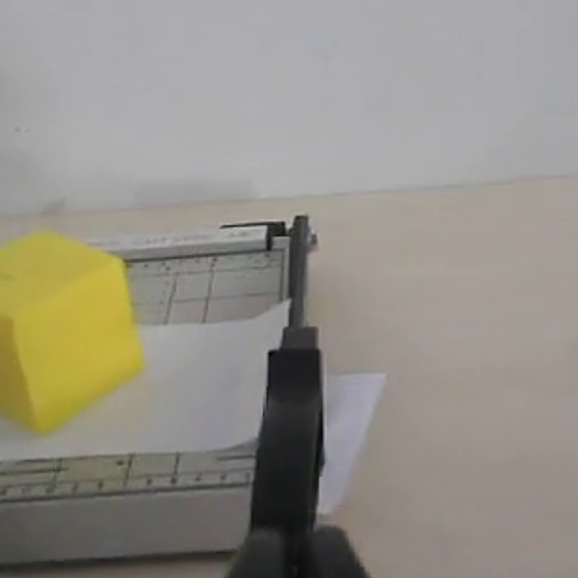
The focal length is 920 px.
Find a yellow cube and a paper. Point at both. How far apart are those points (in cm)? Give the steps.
Yellow cube: at (38, 325), depth ≈ 38.8 cm
Paper: at (197, 395), depth ≈ 42.3 cm
Difference in the image plane ≈ 7.0 cm
Depth difference = 42.3 − 38.8 = 3.5 cm
Straight-line distance = √(difference in the image plane² + depth difference²) = √(7.0² + 3.5²) = 7.8 cm
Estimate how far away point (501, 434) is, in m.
0.440
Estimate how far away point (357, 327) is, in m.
0.530
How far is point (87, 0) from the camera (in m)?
0.618
